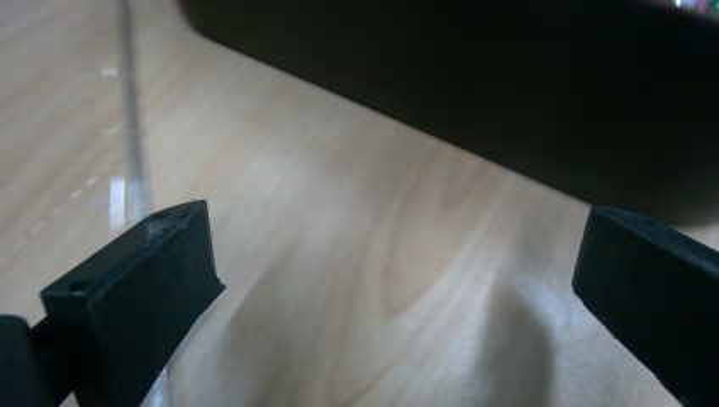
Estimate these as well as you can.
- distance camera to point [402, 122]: 13.6 centimeters
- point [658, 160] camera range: 9.4 centimeters
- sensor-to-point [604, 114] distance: 9.2 centimeters
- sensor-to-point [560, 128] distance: 10.2 centimeters
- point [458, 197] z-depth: 12.2 centimeters
